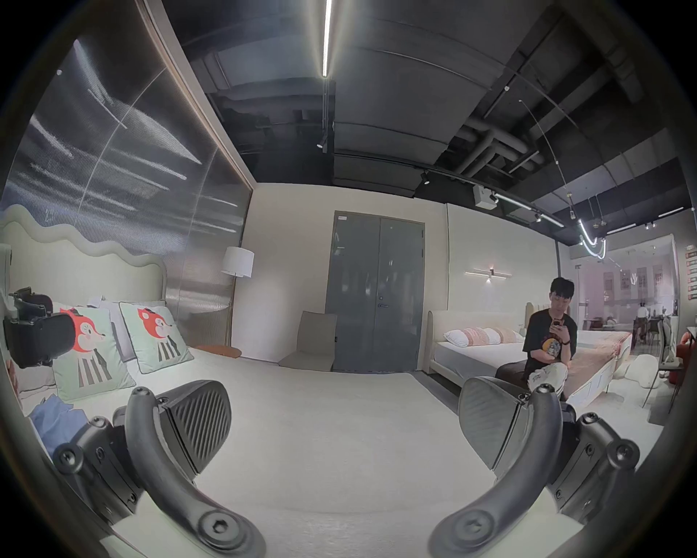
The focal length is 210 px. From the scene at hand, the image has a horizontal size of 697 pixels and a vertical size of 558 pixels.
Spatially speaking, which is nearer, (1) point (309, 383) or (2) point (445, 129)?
(1) point (309, 383)

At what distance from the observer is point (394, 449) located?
50.2cm

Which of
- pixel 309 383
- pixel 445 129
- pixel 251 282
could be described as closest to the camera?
pixel 309 383

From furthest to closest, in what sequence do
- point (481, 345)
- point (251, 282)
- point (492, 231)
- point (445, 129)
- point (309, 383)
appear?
1. point (492, 231)
2. point (251, 282)
3. point (481, 345)
4. point (445, 129)
5. point (309, 383)

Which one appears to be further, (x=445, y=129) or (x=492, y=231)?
(x=492, y=231)

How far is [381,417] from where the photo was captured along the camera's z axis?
0.72 m

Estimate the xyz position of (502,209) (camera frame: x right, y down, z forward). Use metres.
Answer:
(3.202, -1.469, 3.353)

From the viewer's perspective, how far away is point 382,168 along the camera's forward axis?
2546mm

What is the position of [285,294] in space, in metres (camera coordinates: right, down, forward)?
(-0.883, 0.200, 2.800)

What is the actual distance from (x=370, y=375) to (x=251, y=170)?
3.56 meters

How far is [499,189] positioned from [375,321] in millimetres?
2764

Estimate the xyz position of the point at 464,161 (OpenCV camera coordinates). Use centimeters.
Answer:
(193.3, -198.4, 273.5)

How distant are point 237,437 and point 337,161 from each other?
2906mm

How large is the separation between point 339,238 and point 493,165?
3416mm

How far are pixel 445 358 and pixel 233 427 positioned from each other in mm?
2492

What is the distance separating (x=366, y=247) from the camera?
2.99 metres

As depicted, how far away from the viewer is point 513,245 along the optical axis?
3224 millimetres

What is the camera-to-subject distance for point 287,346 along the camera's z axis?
8.912ft

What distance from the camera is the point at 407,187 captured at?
2.92 m

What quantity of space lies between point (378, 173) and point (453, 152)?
1680mm

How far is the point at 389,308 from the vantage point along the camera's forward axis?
292.8 cm

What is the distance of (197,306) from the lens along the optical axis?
181.4 cm

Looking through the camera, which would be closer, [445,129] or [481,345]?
[445,129]
